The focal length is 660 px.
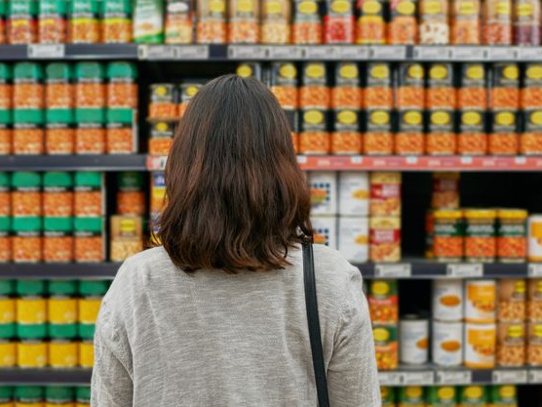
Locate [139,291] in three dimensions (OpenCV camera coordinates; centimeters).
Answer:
(-21, 14, 104)

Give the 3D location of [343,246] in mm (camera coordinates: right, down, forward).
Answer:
(330, 195, 3000)

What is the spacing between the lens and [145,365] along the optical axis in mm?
1047

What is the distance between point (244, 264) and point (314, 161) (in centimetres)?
195

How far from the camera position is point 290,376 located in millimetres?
1045

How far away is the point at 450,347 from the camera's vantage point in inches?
120

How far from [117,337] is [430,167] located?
213cm

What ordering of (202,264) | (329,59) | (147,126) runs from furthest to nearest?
(147,126)
(329,59)
(202,264)

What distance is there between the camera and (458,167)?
2.94 m

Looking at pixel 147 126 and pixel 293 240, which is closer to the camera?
pixel 293 240

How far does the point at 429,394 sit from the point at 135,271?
2.35 m

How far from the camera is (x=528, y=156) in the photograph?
2.99 meters

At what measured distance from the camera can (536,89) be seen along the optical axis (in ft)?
9.82

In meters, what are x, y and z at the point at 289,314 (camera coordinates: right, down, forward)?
(0.03, 0.18, 1.04)

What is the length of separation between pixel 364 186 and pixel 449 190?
17.3 inches

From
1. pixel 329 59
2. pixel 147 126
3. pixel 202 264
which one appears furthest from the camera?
pixel 147 126

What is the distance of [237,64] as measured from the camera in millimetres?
3486

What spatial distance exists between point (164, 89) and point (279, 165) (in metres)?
2.05

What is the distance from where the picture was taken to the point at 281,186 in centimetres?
102

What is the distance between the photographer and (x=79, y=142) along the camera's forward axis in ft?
9.75

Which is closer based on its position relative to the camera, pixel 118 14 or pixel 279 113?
pixel 279 113

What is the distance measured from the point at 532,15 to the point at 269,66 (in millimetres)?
1215

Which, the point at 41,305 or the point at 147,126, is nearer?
the point at 41,305
